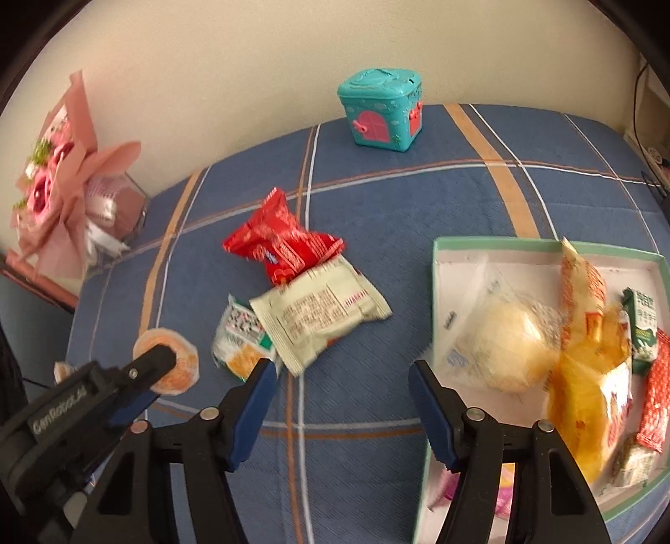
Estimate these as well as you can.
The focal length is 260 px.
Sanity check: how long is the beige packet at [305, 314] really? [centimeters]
8.3
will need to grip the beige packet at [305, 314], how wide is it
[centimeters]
5.3
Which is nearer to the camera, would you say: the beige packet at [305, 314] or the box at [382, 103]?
beige packet
